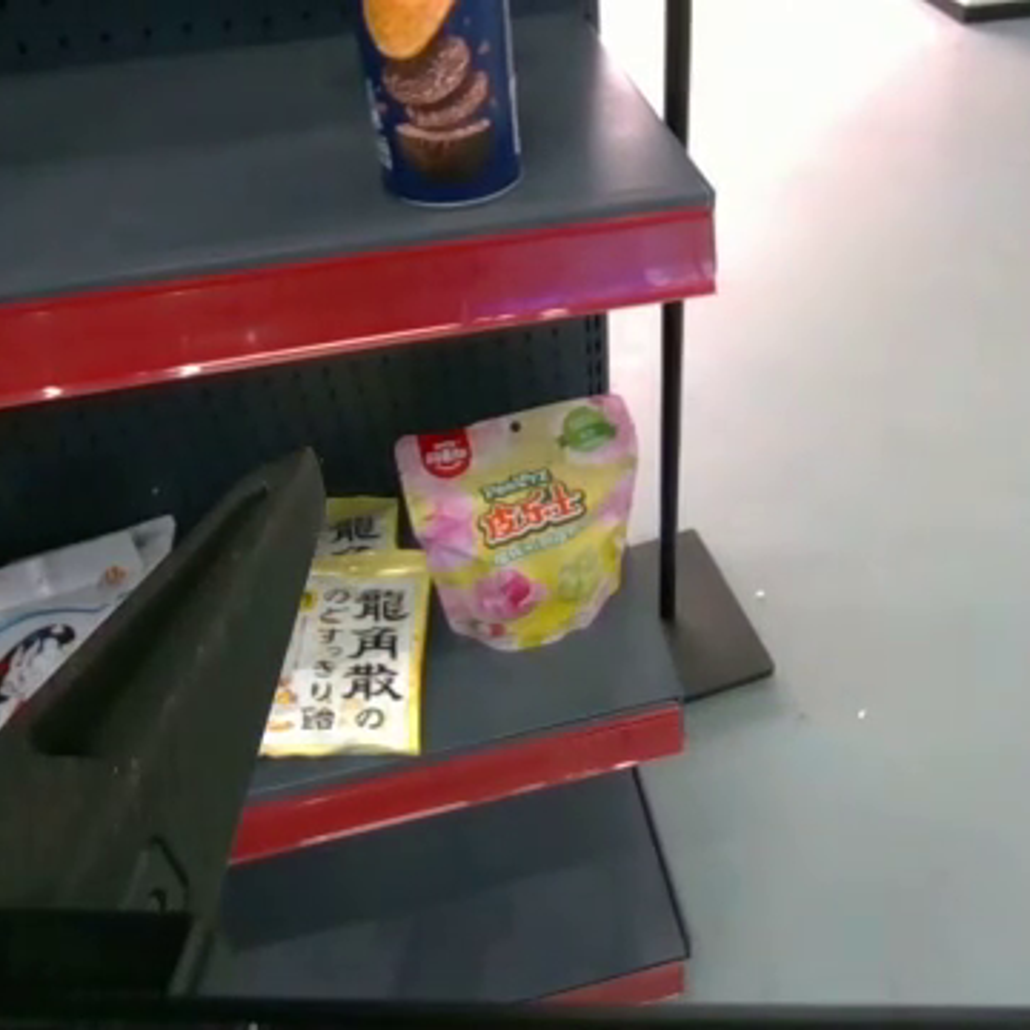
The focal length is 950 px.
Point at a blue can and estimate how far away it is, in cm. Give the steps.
Location: (444, 104)
Edges: (373, 106), (513, 95)
Size in pixels = sqrt((513 - 373)^2 + (106 - 95)^2) = 140 px
True size ≈ 6.1 cm
Depth = focal length * true size / size in pixels = 950 * 6.1 / 140 = 41.4 cm
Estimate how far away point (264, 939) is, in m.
1.031
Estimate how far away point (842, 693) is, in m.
1.455
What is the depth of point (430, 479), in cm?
67.5
